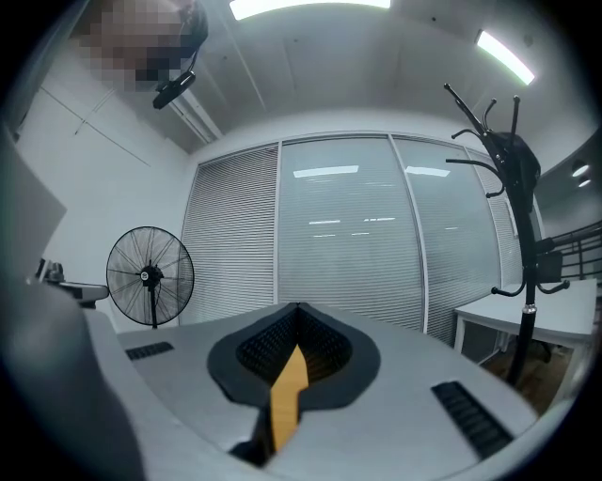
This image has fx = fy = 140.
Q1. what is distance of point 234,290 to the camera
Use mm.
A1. ~1045 mm

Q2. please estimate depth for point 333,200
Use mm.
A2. ~1051 mm

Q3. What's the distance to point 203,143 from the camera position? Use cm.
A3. ~152.1 cm

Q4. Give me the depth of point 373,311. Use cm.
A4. ~83.9 cm

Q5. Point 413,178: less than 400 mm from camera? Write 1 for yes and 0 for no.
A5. 0

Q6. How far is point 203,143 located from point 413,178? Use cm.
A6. ~249.6 cm

